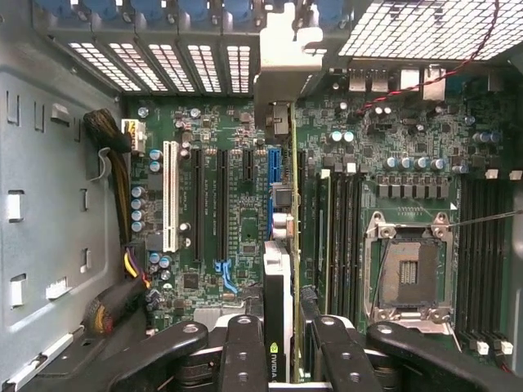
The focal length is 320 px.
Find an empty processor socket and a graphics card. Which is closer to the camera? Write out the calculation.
Empty processor socket: pixel (407, 273), depth ≈ 27.1 cm
Graphics card: pixel (277, 294), depth ≈ 12.9 cm
Compare the depths: 12.9 < 27.1
Answer: graphics card
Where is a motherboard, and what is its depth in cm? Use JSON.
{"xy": [220, 123], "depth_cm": 26.0}
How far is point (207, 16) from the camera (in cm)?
14.9
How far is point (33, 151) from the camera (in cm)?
15.2
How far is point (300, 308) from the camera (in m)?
0.13
